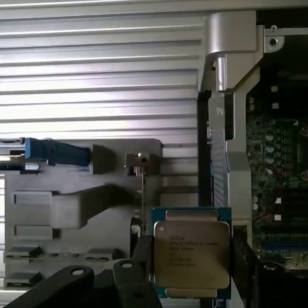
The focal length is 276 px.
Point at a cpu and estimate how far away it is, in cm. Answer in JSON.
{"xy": [191, 252], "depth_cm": 13.8}
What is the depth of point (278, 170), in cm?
34.8
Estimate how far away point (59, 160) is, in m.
0.257
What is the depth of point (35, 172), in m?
0.371
